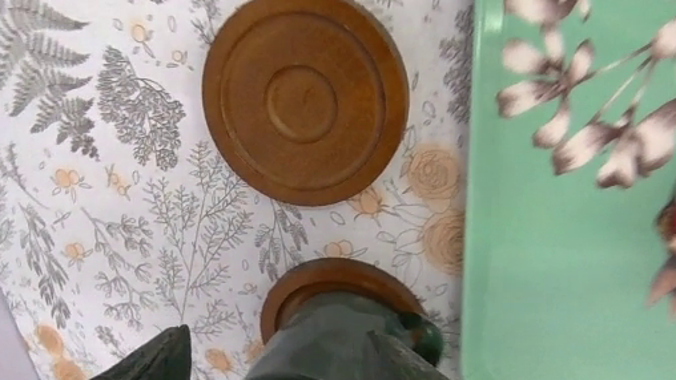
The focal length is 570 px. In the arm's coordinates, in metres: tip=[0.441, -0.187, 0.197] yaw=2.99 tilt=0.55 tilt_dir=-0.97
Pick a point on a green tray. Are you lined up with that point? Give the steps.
Green tray: pixel (634, 378)
Where the gripper would land: (412, 167)
Offset right in the picture ≈ 0.129 m
Offset up in the picture ≈ -0.101 m
Picture right, in the arm's axes = (cos(yaw), sin(yaw)) = (cos(2.99), sin(2.99)) = (-0.989, 0.151)
Picture up, in the arm's axes = (-sin(yaw), cos(yaw)) = (-0.151, -0.989)
Move = offset right × picture right + offset up × picture up = 0.129 × (-0.989, 0.151) + (-0.101) × (-0.151, -0.989) = (-0.112, 0.119) m
Goal = tip + move = (0.441, -0.187) + (-0.112, 0.119) = (0.329, -0.068) m
Distance to move = √((-0.112)² + 0.119²) = 0.163 m
Lined up (within 0.02 m)? 0.163 ≥ 0.02, so no
